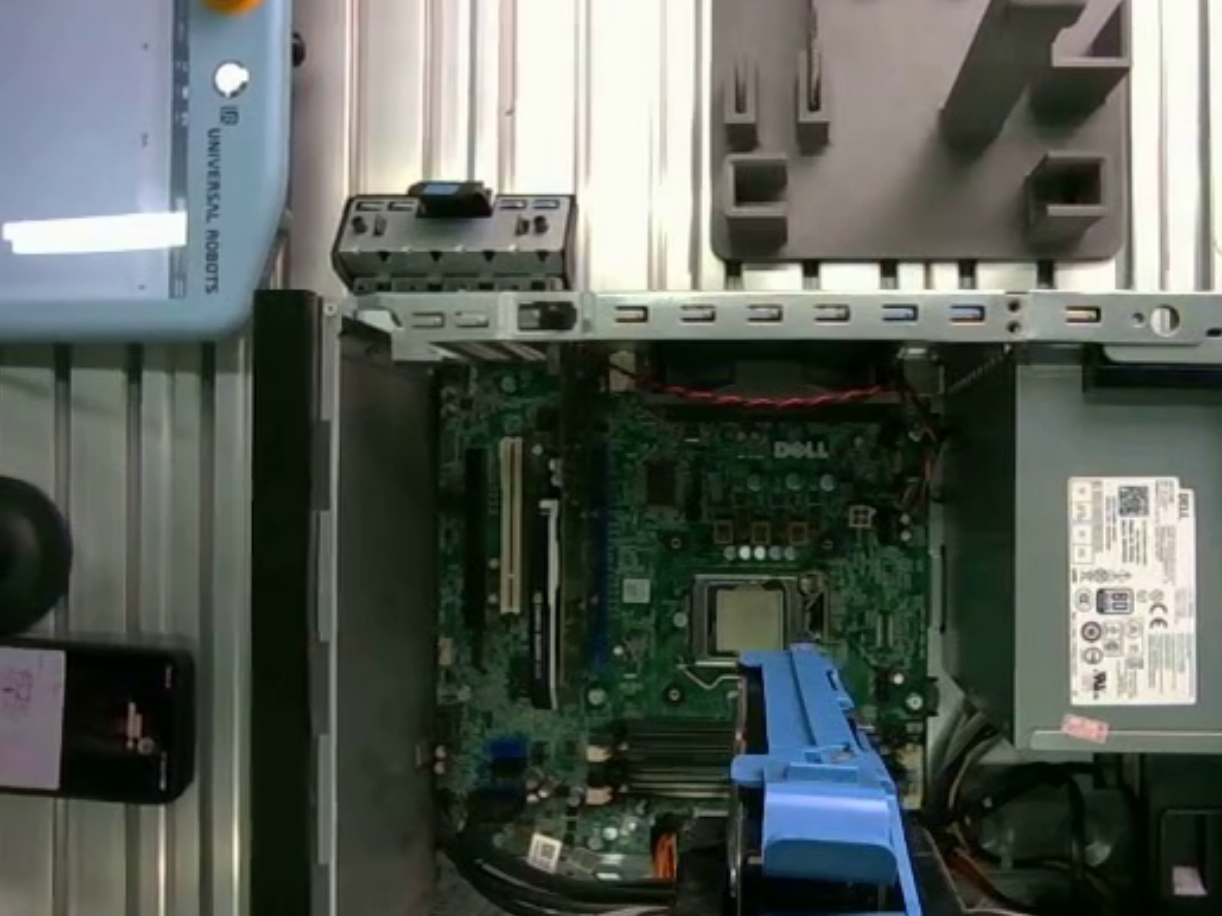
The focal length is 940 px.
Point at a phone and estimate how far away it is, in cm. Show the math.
Pixel: (96, 722)
Edge pixels: (89, 798), (97, 644)
Apparent size = sqrt((97 - 89)**2 + (798 - 644)**2) = 154 px
Actual size ~ 7.9 cm
Distance = focal length * actual size / apparent size = 940 * 7.9 / 154 = 48.2 cm
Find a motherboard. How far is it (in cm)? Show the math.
Pixel: (639, 532)
Edge pixels: (443, 614), (930, 618)
Apparent size = sqrt((930 - 443)**2 + (618 - 614)**2) = 487 px
Actual size ~ 24.0 cm
Distance = focal length * actual size / apparent size = 940 * 24.0 / 487 = 46.3 cm
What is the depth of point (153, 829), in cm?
49.0
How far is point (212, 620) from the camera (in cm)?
48.9
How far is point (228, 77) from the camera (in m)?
0.45
